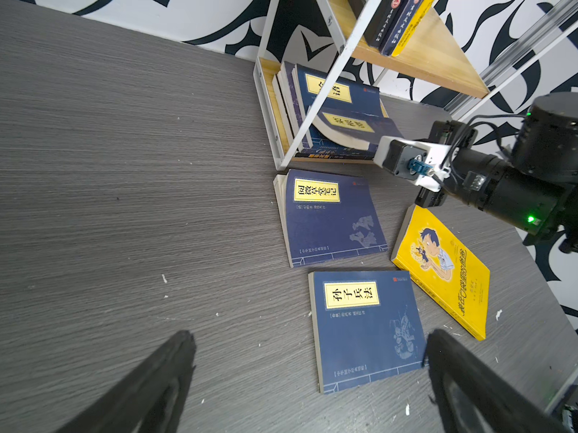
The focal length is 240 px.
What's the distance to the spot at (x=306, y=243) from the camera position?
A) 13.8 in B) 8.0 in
A
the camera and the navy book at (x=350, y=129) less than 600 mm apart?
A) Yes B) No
A
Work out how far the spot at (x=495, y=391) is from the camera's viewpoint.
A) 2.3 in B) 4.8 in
A
